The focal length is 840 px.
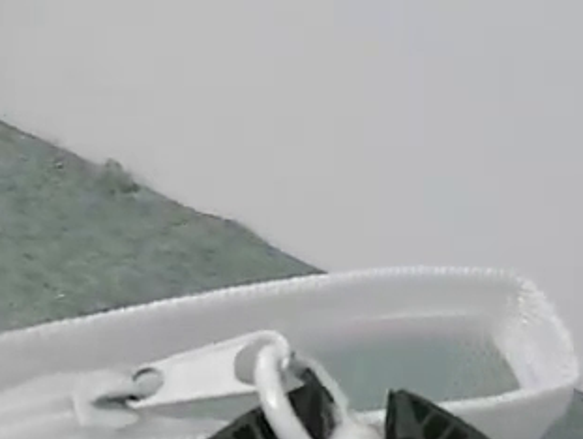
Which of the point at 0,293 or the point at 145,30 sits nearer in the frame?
the point at 0,293

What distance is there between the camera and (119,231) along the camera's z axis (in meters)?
0.52

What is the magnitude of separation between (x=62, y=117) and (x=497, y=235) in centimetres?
33.0

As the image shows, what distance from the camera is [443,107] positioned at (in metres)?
0.47

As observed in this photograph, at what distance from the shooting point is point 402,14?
46.9cm

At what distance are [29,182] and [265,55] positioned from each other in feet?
0.55

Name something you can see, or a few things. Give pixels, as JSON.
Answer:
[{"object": "pouch", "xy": [413, 338]}]

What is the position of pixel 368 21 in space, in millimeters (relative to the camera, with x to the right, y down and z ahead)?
(44, -113, 482)

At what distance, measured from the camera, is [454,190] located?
0.48 metres

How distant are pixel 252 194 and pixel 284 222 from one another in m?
0.03

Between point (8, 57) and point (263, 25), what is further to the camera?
point (8, 57)

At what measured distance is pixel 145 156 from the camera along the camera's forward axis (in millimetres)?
598

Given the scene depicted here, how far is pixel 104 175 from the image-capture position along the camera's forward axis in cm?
57.9

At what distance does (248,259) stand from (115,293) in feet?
0.28

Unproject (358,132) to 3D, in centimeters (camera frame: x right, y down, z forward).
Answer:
(4.0, -5.2, 50.4)

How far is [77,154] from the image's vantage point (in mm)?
629

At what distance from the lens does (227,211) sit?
56.6 cm
